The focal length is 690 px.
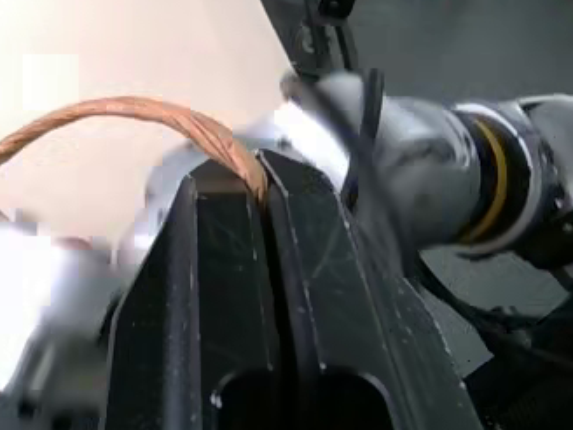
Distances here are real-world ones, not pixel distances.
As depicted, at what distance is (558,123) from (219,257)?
11.57 inches

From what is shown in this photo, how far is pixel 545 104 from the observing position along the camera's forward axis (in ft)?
1.107

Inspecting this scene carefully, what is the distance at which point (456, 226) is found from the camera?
0.307 meters

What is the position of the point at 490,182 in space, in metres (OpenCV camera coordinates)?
(0.084, -0.014, 0.305)

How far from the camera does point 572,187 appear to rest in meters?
0.322

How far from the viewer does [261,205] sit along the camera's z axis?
0.265 ft

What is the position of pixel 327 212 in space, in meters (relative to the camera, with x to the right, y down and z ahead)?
(0.004, 0.000, 0.077)

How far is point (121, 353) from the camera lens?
64 mm

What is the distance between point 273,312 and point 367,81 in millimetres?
214

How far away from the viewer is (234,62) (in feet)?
1.619

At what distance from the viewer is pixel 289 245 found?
0.236 feet

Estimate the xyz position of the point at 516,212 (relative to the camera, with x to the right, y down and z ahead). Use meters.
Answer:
(0.098, -0.002, 0.316)

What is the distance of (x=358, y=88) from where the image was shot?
0.888 ft

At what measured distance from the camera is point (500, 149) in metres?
0.308
